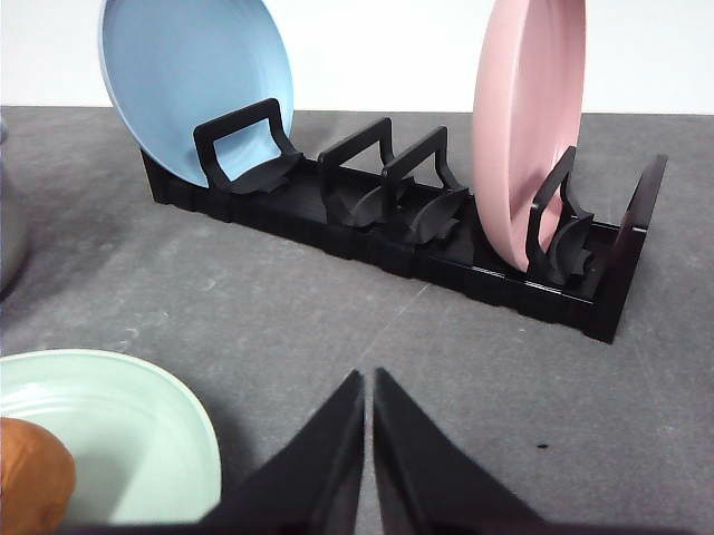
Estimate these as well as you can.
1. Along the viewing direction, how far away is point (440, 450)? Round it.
About 9 centimeters.
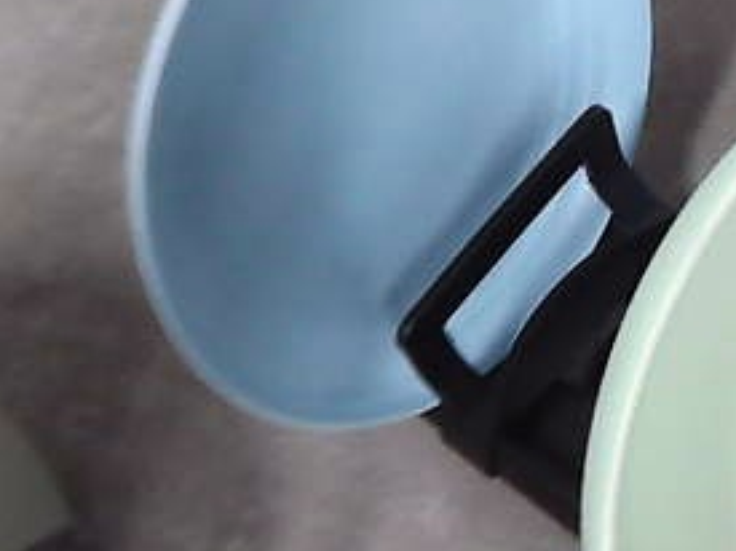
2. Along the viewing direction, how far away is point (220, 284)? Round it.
About 36 centimeters.
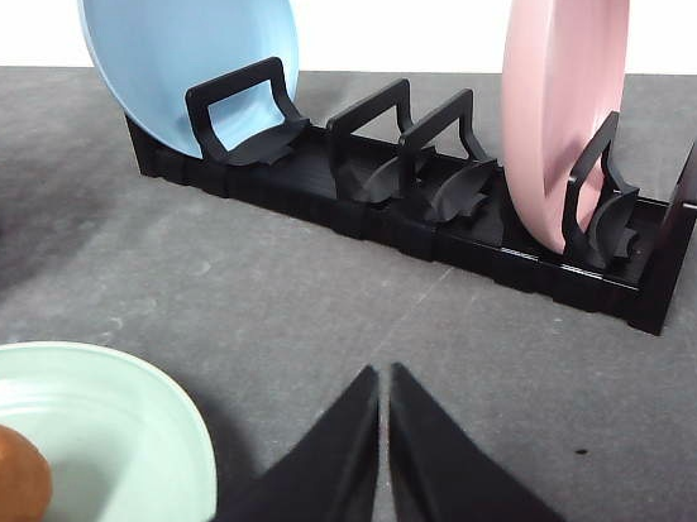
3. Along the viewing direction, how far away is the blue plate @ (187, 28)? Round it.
About 46 centimeters.
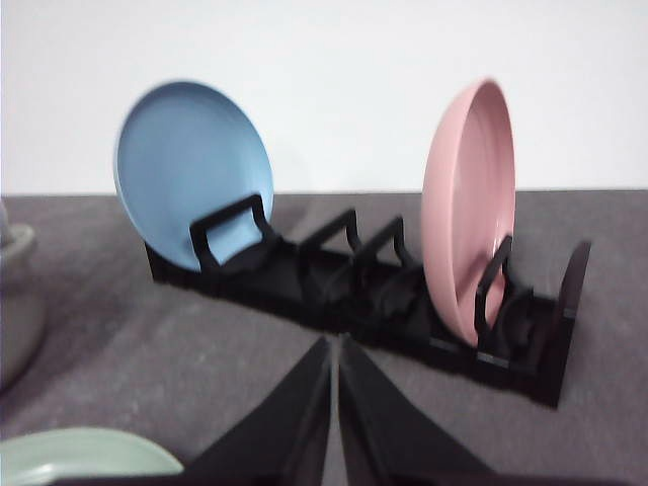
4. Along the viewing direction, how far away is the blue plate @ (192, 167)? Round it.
About 50 centimeters.
